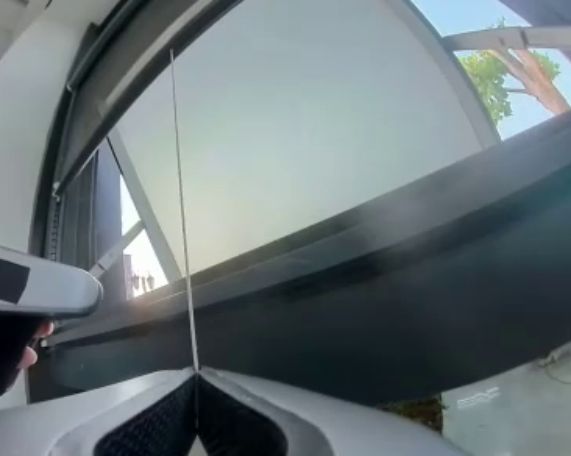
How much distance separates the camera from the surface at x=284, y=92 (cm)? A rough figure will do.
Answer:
Looks like 49 cm.
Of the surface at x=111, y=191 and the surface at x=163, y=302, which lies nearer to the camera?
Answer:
The surface at x=163, y=302 is closest.
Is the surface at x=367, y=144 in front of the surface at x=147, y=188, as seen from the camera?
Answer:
Yep.
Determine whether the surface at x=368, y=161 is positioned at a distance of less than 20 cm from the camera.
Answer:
Nope.
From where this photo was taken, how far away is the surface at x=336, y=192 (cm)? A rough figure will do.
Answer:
Roughly 48 cm.
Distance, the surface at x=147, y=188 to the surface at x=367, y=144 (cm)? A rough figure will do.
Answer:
My estimate is 55 cm.
